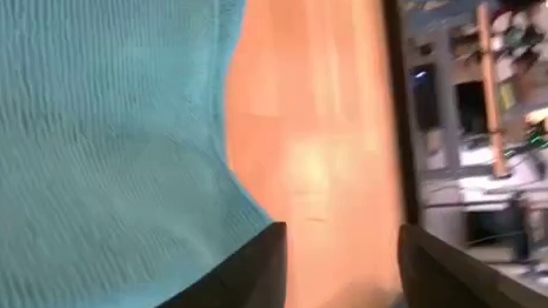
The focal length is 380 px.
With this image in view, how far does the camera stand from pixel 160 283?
143 mm

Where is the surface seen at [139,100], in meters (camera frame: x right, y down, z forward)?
(-0.049, -0.019, 0.147)

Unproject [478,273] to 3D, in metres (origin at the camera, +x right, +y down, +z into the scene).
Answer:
(0.039, 0.023, 0.068)

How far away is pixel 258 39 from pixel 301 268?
14.0 centimetres

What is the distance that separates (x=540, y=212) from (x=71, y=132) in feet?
10.68

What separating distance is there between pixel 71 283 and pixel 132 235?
2.4 centimetres

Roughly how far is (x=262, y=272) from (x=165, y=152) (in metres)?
0.10

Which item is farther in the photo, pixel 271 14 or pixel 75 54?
pixel 271 14

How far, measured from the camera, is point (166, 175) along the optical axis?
0.507 feet

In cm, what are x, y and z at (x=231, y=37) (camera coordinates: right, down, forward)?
(-2.1, -5.8, 19.5)

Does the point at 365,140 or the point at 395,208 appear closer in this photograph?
the point at 365,140

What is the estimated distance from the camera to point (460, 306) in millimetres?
65

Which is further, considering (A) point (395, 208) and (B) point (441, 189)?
(B) point (441, 189)

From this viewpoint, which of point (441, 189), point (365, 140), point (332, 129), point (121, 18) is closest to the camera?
point (121, 18)

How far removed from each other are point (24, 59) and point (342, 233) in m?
0.23

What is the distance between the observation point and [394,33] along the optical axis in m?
0.44

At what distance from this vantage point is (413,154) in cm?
43.2

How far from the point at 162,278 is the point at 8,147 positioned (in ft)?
0.21

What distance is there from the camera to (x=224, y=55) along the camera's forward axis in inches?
7.46

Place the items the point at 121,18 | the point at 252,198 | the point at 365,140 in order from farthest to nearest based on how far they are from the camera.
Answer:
1. the point at 365,140
2. the point at 252,198
3. the point at 121,18

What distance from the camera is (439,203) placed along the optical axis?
10.808 ft

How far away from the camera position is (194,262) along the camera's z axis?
158mm

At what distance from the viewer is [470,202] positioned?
3.18m
